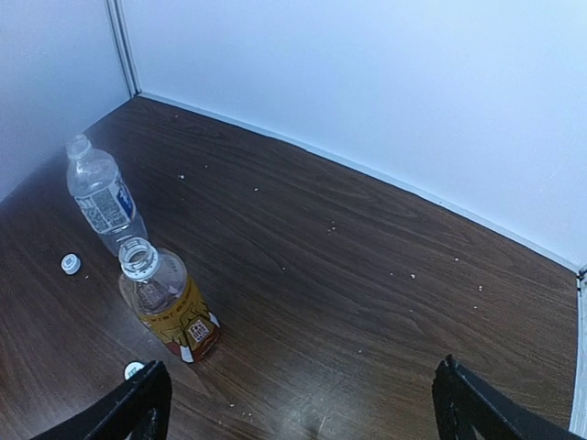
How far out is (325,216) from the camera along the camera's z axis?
0.477 meters

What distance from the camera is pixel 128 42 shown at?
64.2 centimetres

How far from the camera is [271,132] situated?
630mm

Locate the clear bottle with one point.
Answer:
(163, 286)

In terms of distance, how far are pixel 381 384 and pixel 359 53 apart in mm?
460

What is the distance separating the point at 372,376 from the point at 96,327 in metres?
0.358

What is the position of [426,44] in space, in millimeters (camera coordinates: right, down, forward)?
(182, -245, 367)

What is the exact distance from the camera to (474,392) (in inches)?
2.63

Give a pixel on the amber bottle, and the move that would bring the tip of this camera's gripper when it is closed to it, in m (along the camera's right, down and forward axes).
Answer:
(182, 316), offset (-0.103, 0.032, 0.159)

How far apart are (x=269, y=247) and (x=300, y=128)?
26.7 centimetres

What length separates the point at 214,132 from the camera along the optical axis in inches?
23.88

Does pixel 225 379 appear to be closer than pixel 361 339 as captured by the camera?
Yes

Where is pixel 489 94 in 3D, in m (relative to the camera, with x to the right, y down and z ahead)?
(0.275, -0.177, 0.366)

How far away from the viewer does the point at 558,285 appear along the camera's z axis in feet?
1.329

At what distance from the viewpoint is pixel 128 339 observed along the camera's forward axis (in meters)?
0.334

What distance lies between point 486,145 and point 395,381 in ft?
1.208

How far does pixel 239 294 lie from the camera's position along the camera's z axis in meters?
0.388

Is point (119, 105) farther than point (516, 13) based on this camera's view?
Yes

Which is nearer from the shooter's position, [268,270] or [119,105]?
[268,270]
